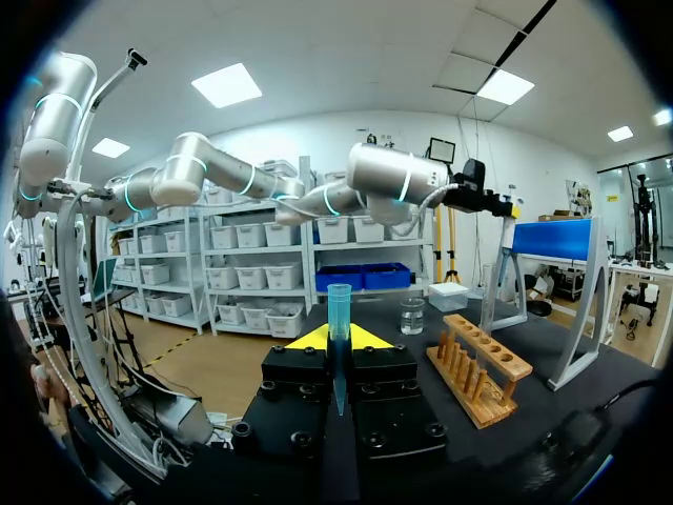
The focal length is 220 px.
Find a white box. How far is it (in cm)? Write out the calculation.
Position in the image: (284, 276)
Opposite edges: (282, 264), (286, 289)
Apparent span = sqrt((286 - 282)^2 + (289 - 264)^2) = 25 px
Real span: about 24.1 cm
Depth = focal length * real span / apparent span = 220 * 24.1 / 25 = 212.1 cm
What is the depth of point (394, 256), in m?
2.499
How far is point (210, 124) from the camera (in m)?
2.286
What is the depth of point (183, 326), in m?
2.179
